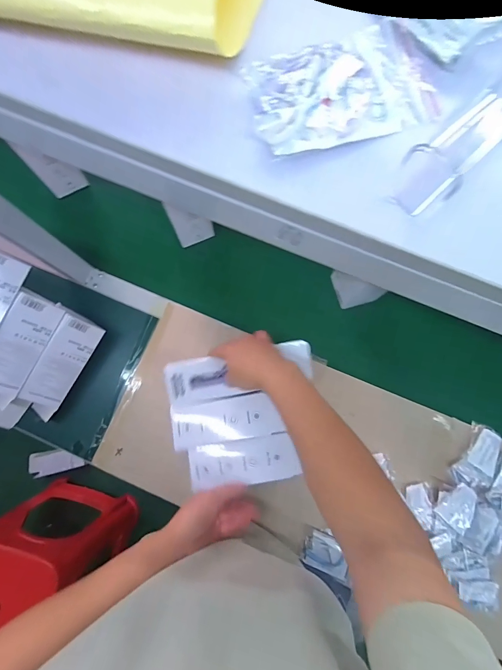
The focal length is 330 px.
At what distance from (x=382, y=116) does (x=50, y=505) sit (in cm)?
168.7

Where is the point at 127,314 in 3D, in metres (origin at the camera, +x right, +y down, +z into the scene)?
(-0.256, -0.042, 0.681)

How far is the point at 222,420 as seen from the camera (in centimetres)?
55.2

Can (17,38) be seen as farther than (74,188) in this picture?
No

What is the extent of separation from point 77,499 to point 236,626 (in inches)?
49.14

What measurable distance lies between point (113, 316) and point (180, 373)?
230 mm

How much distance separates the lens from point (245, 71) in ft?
0.63

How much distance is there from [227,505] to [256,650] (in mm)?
263

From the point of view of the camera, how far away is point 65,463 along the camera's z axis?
1.30 metres

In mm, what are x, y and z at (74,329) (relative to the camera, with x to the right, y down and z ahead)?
(-312, -9, 579)

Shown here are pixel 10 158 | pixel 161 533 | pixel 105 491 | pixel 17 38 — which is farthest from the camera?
pixel 105 491

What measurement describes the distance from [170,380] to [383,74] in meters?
0.48

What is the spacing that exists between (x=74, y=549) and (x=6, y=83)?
1.32 m

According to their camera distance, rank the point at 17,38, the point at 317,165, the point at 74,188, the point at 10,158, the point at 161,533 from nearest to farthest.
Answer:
the point at 317,165 → the point at 17,38 → the point at 161,533 → the point at 10,158 → the point at 74,188

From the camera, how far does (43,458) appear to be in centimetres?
137.5

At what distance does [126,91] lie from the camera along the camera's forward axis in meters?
0.22

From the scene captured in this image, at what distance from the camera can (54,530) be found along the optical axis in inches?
53.27

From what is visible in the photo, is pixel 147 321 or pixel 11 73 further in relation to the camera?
pixel 147 321

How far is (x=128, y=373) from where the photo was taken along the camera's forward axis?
0.65 meters

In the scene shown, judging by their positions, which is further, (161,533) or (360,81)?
(161,533)

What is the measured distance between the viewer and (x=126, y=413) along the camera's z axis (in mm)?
627

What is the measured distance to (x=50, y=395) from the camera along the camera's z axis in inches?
23.17

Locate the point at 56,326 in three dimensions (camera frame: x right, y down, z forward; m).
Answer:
(-0.334, -0.015, 0.565)
